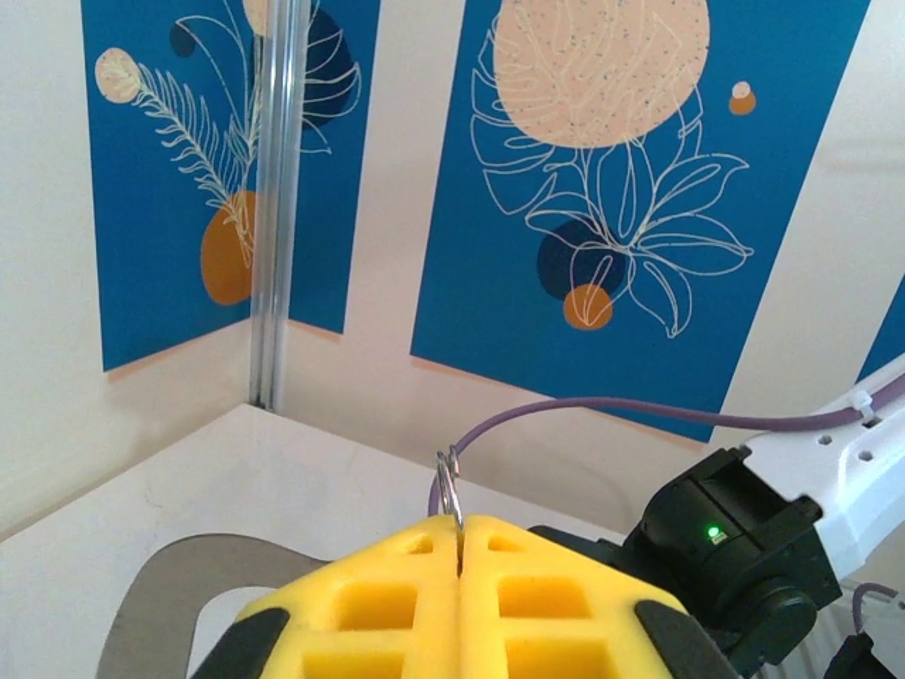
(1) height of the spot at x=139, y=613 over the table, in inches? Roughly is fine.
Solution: Relative to the table, the height of the spot at x=139, y=613 is 0in.
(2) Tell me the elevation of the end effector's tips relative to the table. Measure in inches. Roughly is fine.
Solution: The fingertips are 15in off the table.
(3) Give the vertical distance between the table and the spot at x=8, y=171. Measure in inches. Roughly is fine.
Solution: Measured up from the table, the spot at x=8, y=171 is at 14in.
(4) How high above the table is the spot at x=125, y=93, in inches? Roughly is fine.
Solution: The spot at x=125, y=93 is 17in above the table.
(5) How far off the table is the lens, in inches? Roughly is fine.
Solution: The lens's height over the table is 17in.
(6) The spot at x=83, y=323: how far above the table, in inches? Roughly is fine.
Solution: The spot at x=83, y=323 is 7in above the table.
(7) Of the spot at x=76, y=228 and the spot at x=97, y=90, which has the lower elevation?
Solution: The one that's lower is the spot at x=76, y=228.
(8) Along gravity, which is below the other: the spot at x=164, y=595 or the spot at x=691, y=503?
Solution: The one that's lower is the spot at x=164, y=595.
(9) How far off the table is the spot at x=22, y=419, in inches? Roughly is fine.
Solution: Relative to the table, the height of the spot at x=22, y=419 is 4in.
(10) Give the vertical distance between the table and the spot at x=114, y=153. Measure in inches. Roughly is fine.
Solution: Relative to the table, the height of the spot at x=114, y=153 is 14in.
